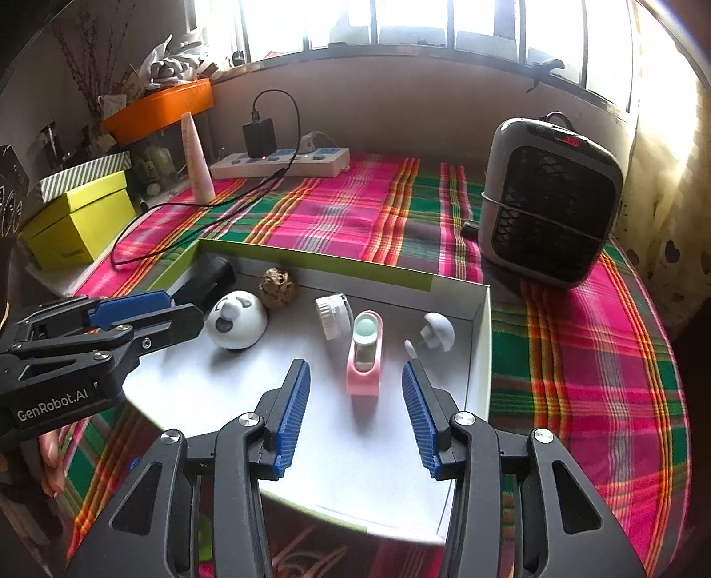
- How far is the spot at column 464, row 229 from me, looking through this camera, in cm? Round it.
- 26 centimetres.
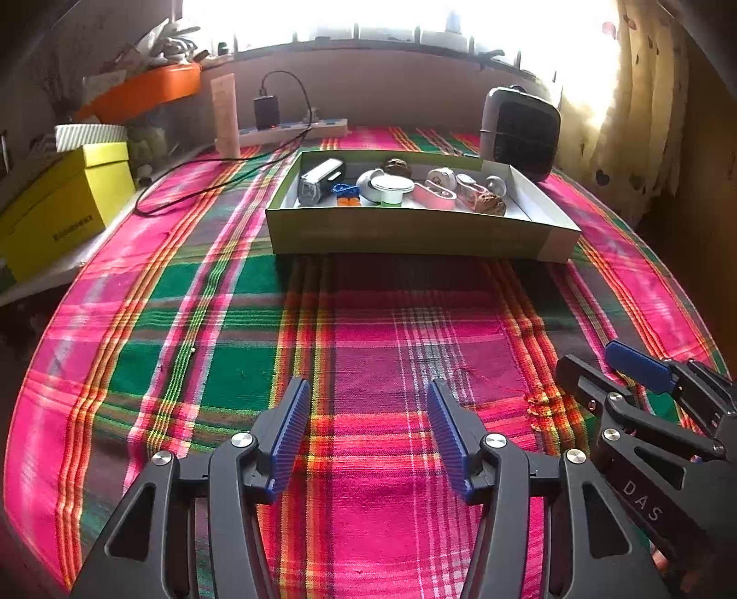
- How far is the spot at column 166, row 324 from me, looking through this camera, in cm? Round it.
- 15 centimetres.
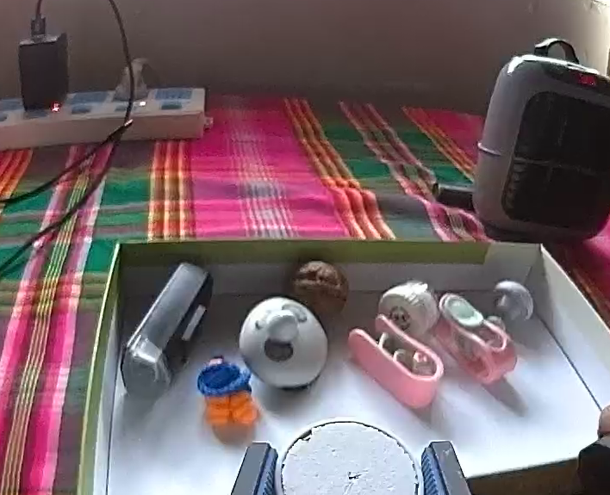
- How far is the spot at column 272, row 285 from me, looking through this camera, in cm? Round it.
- 28 centimetres.
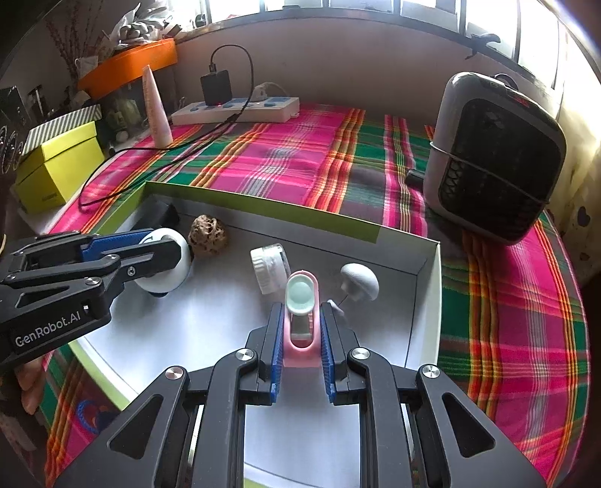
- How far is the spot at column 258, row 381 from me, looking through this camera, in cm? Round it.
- 7 centimetres.
